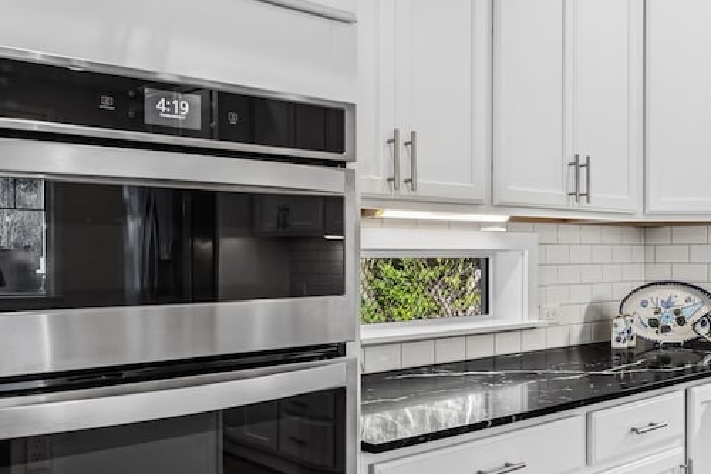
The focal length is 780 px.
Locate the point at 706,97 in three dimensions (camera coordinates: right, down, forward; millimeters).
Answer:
(1268, -503, 2864)

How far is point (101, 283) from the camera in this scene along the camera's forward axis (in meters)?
1.11

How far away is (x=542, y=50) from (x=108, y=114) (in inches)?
65.1

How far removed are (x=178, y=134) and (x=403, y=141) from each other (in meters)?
0.96

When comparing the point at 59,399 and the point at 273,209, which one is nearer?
the point at 59,399

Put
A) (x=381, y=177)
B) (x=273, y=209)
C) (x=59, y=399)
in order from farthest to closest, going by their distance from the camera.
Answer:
(x=381, y=177) > (x=273, y=209) > (x=59, y=399)

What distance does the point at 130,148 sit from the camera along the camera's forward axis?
1.14 metres

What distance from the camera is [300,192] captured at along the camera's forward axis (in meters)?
1.34

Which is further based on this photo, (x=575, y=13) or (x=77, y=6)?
(x=575, y=13)

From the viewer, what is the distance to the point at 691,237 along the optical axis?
3.29m

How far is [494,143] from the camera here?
2290 millimetres

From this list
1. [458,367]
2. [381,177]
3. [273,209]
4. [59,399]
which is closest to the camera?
[59,399]

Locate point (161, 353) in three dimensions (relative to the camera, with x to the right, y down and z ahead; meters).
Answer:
(-0.29, 0.18, 1.17)

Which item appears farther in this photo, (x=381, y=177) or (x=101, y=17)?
(x=381, y=177)

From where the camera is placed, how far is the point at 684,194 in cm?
285

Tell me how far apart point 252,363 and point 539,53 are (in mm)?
1552

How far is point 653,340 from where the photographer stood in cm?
310

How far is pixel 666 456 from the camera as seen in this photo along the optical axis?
2.36m

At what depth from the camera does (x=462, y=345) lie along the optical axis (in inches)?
105

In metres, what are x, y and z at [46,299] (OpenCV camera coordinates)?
(-0.42, 0.09, 1.06)

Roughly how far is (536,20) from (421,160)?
674mm

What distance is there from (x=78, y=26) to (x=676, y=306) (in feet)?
8.78

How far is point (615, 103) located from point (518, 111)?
21.1 inches
